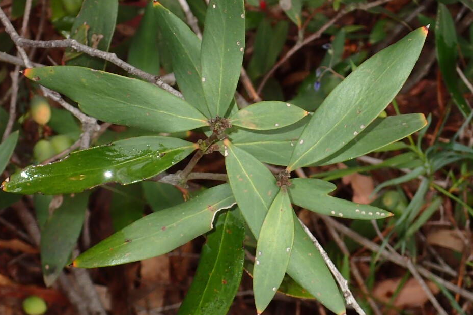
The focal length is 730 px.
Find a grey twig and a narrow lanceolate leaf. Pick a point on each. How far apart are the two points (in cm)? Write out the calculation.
Grey twig: at (348, 291), depth: about 32.6 cm
Narrow lanceolate leaf: at (102, 166), depth: about 32.0 cm
Gap in the image plane: about 12.2 cm
Depth gap = 32.6 - 32.0 = 0.6 cm
Distance = sqrt(gap in the image plane^2 + depth gap^2) = sqrt(12.2^2 + 0.6^2) = 12.2 cm
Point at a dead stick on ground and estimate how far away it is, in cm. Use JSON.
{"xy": [374, 306], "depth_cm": 49.2}
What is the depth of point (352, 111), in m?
0.314
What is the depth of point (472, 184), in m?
0.471
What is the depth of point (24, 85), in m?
0.486
